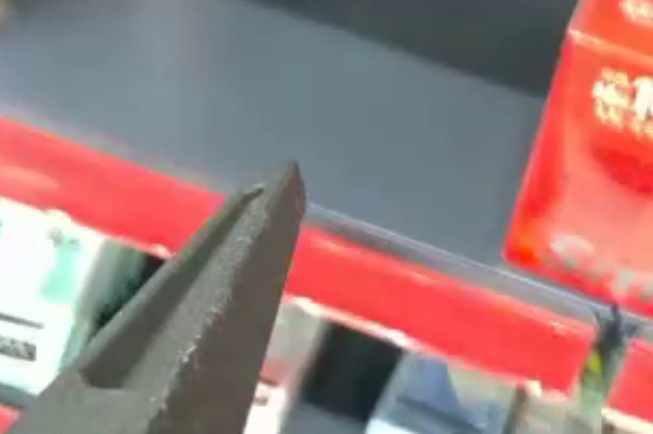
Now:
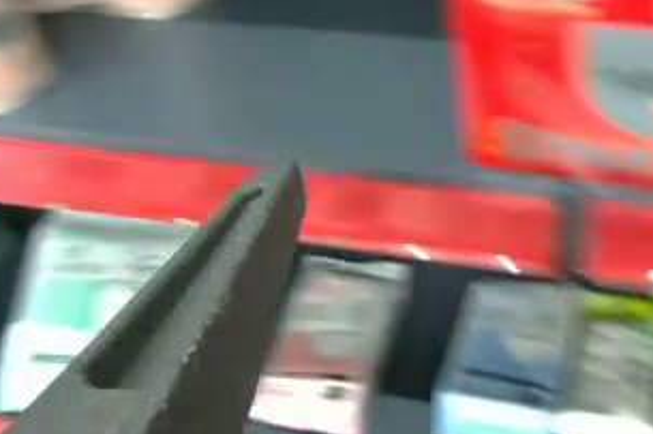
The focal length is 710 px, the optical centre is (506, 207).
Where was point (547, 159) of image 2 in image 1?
[598, 280]
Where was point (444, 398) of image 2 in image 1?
[376, 427]
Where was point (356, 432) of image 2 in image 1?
out of view
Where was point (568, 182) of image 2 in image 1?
[612, 306]
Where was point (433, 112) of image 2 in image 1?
[464, 176]
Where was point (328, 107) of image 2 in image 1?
[342, 142]
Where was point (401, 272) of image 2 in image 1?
hidden
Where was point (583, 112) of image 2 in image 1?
out of view
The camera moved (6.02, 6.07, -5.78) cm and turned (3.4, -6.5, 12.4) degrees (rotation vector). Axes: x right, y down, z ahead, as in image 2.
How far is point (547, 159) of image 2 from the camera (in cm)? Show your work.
Match in image 1: (598, 280)
Lens distortion: small
Without the rotation = (598, 280) rotated by (-3.4, 6.5, -12.4) degrees = (701, 294)
Disparity in x = 701 - 547 = 154 px
Pixels from centre = 701 - 506 = 195 px
Depth = (focal length * move right - pixels from centre * move ahead) / disparity = (710 * 6.02 - 195 * (-5.78)) / 154 = (4274.2 - (-1127.1)) / 154 = 5401.3 / 154 = 35.1 cm
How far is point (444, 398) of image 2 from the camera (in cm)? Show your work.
Match in image 1: (376, 427)
Lens distortion: small
Without the rotation = (376, 427) rotated by (-3.4, 6.5, -12.4) degrees = (511, 486)
Disparity in y = 486 - 398 = 88 px
Pixels from centre = 486 - 207 = 279 px
Depth = (focal length * move down - pixels from centre * move ahead) / disparity = (710 * 6.07 - 279 * (-5.78)) / 88 = (4309.7 - (-1612.62)) / 88 = 5922.32 / 88 = 67.3 cm
